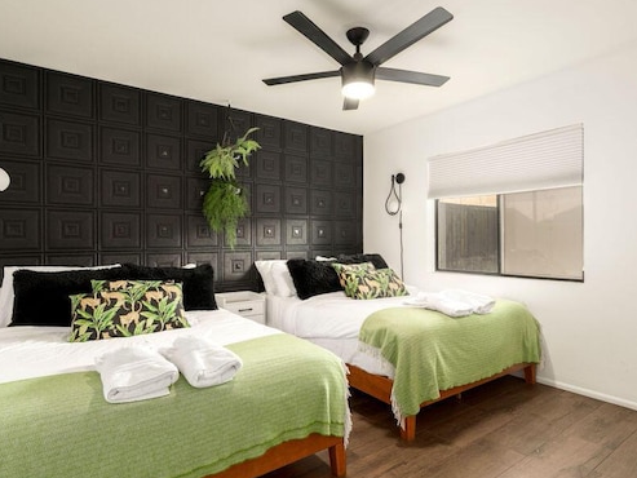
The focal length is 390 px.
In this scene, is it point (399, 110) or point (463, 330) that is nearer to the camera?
point (463, 330)

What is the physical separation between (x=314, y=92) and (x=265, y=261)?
1689 mm

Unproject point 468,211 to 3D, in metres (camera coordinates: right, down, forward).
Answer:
(1.62, -0.30, 4.20)

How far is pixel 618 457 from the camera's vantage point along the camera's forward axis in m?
2.11

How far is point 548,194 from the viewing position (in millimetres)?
3800

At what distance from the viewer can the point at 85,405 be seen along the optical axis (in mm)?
1358

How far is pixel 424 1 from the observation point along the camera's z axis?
86.5 inches

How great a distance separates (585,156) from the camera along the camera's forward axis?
2971 millimetres

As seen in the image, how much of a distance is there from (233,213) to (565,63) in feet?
9.65

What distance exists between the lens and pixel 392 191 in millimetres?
4487

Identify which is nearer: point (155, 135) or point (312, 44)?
point (312, 44)

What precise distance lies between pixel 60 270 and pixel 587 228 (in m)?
3.84

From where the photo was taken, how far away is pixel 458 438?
2.32 metres

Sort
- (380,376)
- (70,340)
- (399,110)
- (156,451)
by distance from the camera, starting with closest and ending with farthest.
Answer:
(156,451) < (70,340) < (380,376) < (399,110)

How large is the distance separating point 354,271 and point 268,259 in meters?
1.03

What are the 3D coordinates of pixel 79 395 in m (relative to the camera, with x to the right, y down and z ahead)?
(-0.88, 0.58, 1.40)

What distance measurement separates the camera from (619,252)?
2.79 meters

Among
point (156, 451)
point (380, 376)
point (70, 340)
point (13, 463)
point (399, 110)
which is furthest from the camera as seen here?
point (399, 110)

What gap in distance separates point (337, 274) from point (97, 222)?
6.87ft

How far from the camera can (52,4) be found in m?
2.19

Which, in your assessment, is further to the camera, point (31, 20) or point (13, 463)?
point (31, 20)

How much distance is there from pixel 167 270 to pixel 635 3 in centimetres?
335

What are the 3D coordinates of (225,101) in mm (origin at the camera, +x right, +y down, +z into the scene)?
(-881, -1299, 3686)
